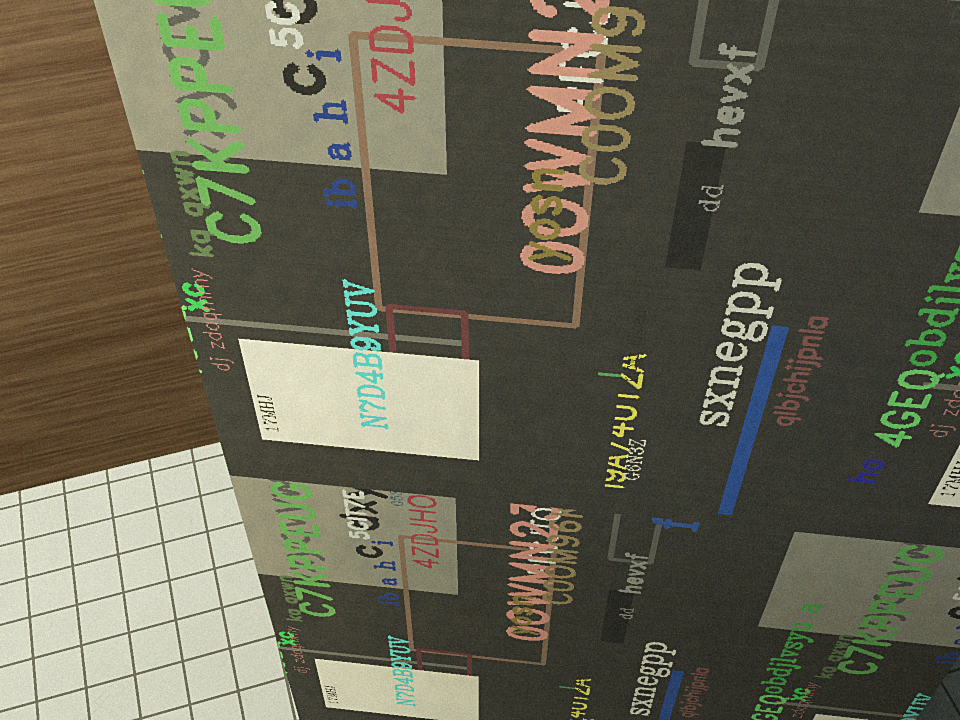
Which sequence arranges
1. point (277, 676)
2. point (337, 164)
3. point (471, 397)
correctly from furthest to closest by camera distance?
point (277, 676), point (471, 397), point (337, 164)

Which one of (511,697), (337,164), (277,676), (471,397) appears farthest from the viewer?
(277,676)

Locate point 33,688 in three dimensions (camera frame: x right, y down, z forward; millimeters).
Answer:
(-163, 120, 439)

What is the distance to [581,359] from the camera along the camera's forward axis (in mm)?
257

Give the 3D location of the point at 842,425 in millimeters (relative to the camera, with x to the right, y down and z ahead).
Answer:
(79, 14, 264)

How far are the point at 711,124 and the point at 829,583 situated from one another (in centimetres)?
15.7

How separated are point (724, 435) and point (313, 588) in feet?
0.459

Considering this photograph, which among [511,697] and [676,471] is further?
[511,697]

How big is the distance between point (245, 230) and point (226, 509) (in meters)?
0.270

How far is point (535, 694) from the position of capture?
39.0 centimetres

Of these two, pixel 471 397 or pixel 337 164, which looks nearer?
pixel 337 164

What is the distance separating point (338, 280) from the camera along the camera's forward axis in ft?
0.809

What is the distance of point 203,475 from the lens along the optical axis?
1.635 ft

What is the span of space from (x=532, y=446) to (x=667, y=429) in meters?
0.032

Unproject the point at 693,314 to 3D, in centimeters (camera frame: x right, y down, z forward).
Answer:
(4.3, -0.9, 24.2)

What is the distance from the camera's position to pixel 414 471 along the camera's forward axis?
0.298m

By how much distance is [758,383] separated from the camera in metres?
0.256

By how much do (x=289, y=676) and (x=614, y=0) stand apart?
0.281m

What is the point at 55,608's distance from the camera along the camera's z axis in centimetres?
46.0

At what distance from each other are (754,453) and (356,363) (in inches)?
3.66

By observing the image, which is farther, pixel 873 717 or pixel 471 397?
pixel 873 717

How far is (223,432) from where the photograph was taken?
294 mm

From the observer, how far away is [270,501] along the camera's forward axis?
12.47 inches
